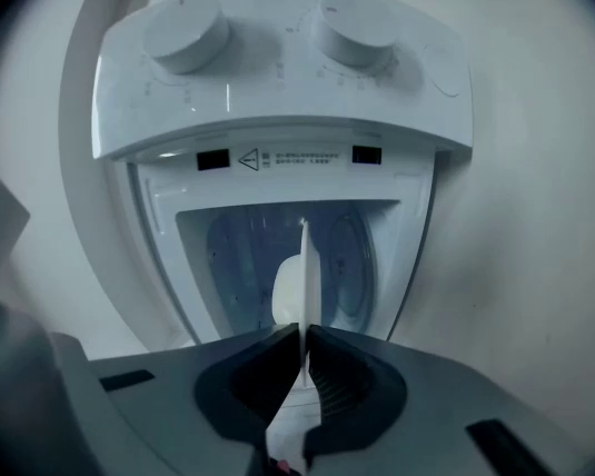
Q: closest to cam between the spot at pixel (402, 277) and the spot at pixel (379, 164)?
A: spot at pixel (379, 164)
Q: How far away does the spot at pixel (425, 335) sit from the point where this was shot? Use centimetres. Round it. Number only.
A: 14
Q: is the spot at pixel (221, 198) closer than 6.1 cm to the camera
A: no
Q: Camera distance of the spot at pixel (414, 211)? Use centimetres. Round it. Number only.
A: 12
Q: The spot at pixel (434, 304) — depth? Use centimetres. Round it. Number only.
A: 14
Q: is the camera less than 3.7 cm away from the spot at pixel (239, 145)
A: no
